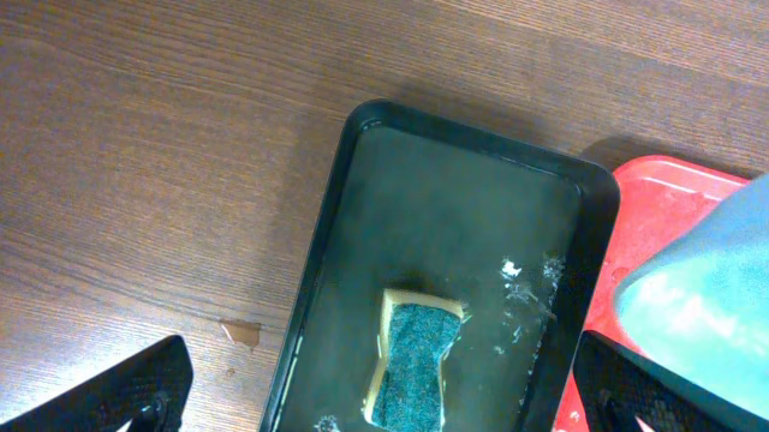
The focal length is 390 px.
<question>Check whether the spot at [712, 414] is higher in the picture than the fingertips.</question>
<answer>no</answer>
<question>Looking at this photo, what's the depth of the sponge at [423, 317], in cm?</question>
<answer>26.5</answer>
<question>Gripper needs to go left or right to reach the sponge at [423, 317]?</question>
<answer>right</answer>
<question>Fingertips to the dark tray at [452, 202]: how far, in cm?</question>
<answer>20.6</answer>
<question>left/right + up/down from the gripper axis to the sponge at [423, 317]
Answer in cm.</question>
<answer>right 2.6 and down 10.6</answer>
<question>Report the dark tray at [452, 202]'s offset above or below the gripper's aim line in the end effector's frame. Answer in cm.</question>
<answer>down 4.6</answer>
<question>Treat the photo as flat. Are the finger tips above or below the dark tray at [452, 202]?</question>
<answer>below</answer>
